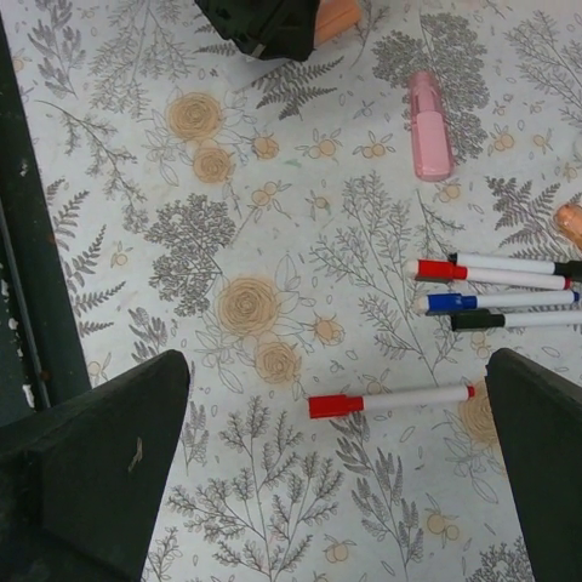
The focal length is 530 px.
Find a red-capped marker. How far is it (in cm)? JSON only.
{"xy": [329, 406], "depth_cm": 32.1}
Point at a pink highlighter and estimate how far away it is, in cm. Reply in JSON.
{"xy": [432, 154], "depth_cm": 36.4}
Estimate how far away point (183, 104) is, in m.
0.380
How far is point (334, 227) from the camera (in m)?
0.362
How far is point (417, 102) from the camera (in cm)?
37.7
